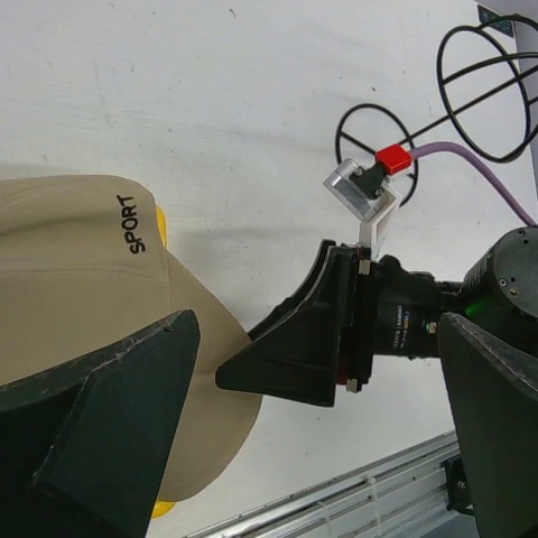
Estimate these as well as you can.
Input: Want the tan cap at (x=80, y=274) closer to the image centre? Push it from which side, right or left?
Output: Left.
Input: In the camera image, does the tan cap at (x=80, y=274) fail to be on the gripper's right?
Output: Yes.
